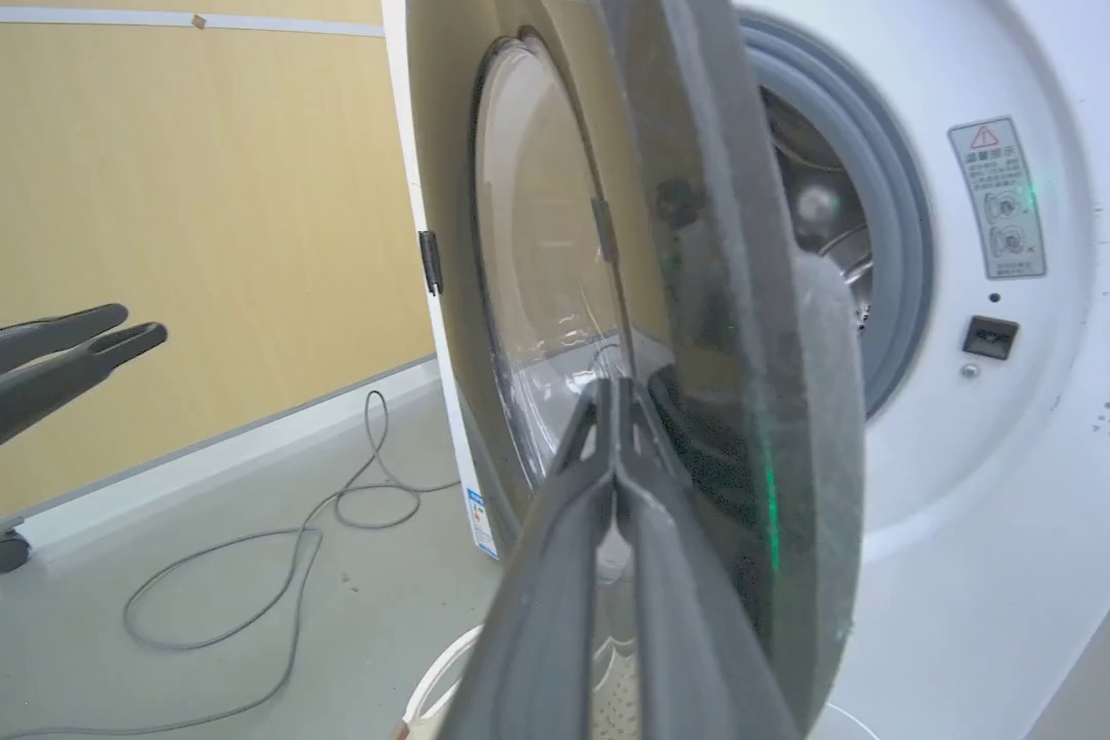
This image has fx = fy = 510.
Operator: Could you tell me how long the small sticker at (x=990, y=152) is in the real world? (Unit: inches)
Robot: 3.2 in.
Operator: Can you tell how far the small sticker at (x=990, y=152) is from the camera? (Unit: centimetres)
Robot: 24.6 cm.
